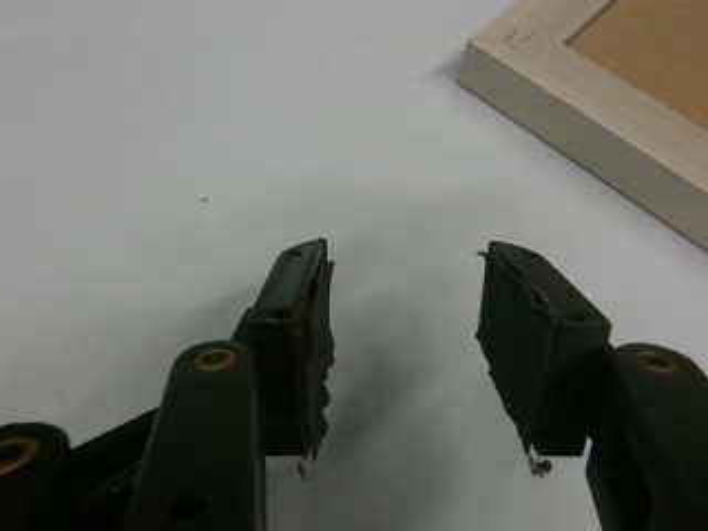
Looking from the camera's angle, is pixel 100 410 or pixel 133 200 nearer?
pixel 100 410

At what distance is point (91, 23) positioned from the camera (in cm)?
18.6

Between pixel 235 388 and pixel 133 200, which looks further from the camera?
pixel 133 200

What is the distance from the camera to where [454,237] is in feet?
0.489

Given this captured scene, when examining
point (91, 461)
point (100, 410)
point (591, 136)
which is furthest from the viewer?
point (591, 136)

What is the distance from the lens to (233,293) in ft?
0.458

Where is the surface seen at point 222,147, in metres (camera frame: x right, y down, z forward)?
(-0.044, -0.040, 0.162)

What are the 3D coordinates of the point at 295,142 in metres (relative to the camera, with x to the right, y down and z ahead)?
(-0.020, -0.042, 0.164)

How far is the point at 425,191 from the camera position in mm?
156

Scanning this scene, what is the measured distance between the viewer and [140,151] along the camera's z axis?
0.161m

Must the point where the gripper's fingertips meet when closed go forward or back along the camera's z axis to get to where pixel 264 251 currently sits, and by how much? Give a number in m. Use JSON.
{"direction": "forward", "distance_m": 0.032}

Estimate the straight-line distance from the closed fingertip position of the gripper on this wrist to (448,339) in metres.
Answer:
0.029

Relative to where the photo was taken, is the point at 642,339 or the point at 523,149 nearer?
the point at 642,339

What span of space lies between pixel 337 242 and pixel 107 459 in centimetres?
9.5

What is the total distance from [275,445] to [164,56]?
0.158 meters

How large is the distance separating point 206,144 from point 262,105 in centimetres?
2.5

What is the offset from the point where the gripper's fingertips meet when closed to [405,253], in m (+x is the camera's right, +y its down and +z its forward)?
(0.004, -0.011, 0.033)

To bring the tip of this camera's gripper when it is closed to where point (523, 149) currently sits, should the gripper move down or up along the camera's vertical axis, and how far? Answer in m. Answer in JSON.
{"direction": "up", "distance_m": 0.048}

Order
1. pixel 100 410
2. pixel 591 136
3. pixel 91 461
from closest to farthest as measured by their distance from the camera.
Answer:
pixel 91 461
pixel 100 410
pixel 591 136

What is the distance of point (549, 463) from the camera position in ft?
0.387

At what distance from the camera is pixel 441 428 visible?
0.408 ft

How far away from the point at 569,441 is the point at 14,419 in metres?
0.131

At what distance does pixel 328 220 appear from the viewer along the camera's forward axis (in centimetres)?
15.1

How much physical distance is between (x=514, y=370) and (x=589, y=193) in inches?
3.83

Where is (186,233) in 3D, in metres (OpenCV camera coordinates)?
(-0.051, -0.010, 0.148)

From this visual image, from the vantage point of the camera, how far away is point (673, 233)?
0.152 metres

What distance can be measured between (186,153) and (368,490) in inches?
4.63
